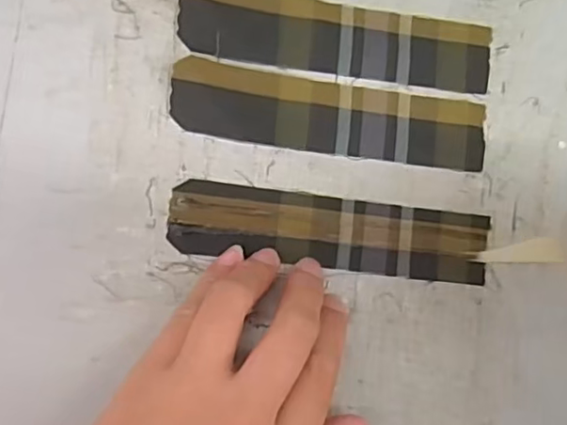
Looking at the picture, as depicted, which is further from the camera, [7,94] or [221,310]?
[7,94]

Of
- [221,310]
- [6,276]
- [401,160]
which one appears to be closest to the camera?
[221,310]

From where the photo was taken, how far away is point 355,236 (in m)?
0.278

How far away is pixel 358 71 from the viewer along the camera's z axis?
0.281 m

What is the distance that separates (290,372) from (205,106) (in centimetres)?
11.7

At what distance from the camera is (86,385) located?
0.846 feet

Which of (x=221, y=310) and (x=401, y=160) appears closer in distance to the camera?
(x=221, y=310)

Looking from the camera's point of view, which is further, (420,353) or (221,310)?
(420,353)

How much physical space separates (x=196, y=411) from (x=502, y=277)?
154 mm

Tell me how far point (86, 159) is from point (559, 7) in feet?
0.749

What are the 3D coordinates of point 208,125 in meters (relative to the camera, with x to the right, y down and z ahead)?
(-0.032, -0.037, 0.271)

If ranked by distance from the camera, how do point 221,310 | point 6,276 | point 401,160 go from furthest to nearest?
point 401,160 > point 6,276 > point 221,310

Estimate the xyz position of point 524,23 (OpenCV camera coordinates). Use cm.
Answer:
(11.3, -8.8, 29.3)

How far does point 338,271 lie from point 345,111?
0.233 ft

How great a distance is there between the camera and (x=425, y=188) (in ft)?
0.930

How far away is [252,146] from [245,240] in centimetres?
4.1

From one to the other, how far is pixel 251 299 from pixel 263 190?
6.0 centimetres

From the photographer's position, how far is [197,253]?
10.56 inches

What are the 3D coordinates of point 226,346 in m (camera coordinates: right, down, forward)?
(-0.020, 0.047, 0.221)

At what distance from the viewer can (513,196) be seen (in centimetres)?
28.8

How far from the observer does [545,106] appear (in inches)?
11.51

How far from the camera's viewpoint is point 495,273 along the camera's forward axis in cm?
28.6

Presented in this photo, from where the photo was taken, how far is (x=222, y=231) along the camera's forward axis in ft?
0.888
